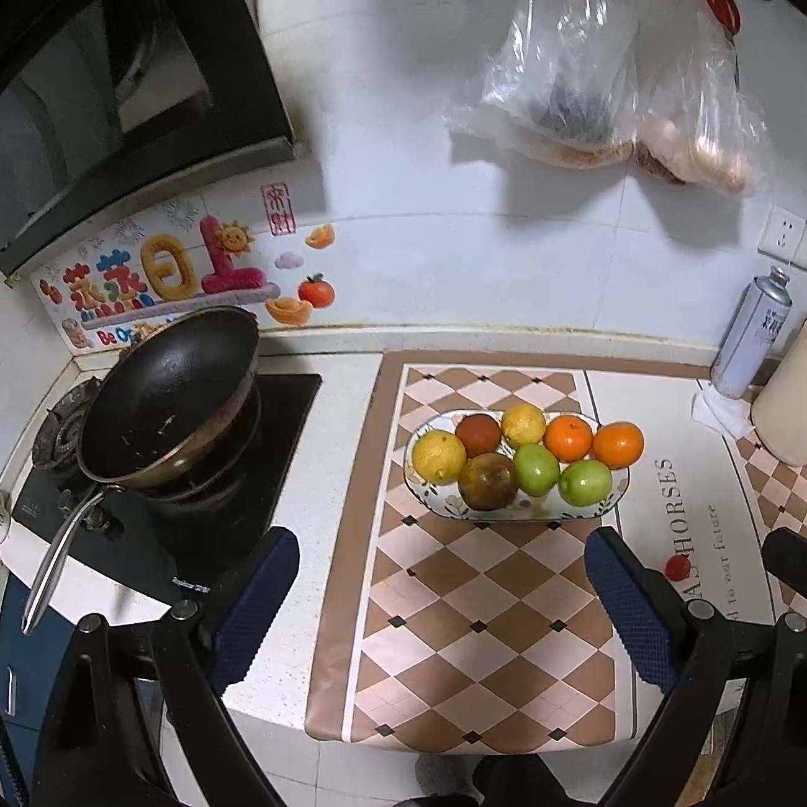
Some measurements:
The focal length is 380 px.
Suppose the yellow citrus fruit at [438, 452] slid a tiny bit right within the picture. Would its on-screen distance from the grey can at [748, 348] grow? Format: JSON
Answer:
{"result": "no"}
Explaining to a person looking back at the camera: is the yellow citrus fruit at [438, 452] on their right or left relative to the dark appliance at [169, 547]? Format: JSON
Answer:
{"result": "left"}
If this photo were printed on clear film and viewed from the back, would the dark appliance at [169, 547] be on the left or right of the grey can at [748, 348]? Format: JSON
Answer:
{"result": "right"}
